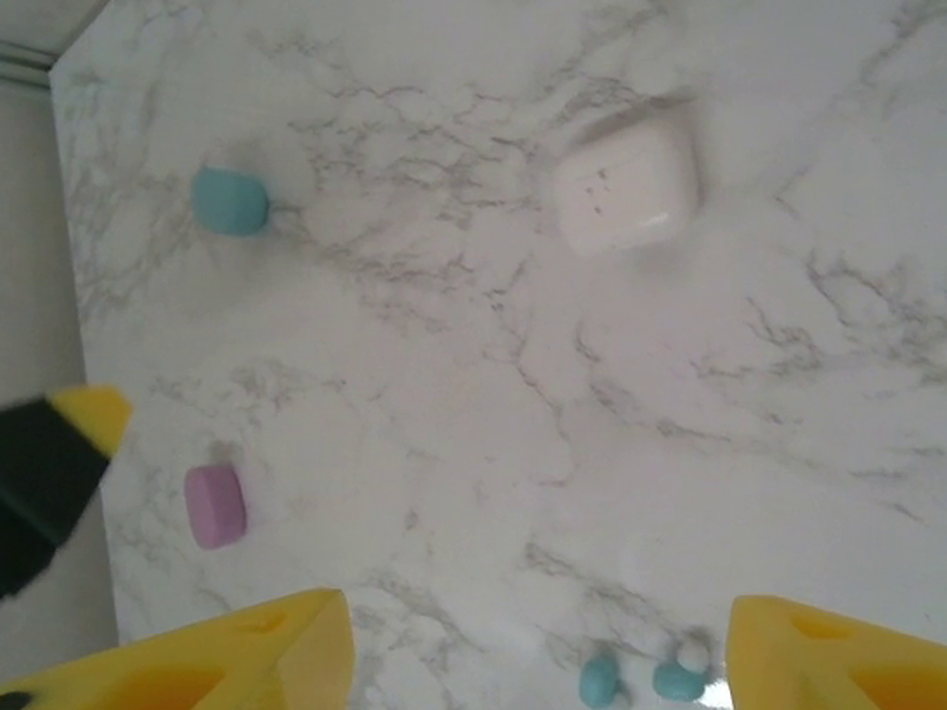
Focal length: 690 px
If the robot picked up the shut white case @ (623, 191), which horizontal direction would it need to carry it to reach the teal case @ (233, 202)? Answer: left
Horizontal direction for moving the pink case @ (212, 506) to the shut white case @ (623, 191)? (left/right) Answer: right
Which way, up or down in the image, would the pink case @ (212, 506) have to slide to end up at the shut white case @ (623, 191)? Answer: up
